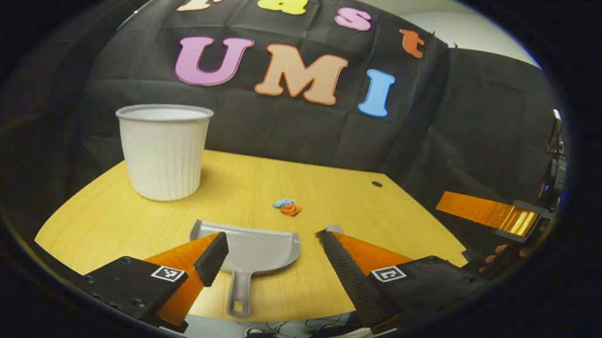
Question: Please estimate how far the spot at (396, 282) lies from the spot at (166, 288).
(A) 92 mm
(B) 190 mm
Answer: A

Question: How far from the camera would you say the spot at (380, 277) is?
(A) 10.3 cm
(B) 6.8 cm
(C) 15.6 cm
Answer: B

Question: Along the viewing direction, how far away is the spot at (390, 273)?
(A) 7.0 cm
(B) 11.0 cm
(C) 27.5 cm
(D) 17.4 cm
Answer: A

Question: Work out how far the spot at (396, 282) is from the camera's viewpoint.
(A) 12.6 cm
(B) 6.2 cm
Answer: B

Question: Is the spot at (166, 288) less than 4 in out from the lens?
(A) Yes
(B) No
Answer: A

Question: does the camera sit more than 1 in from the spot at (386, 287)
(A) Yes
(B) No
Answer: A

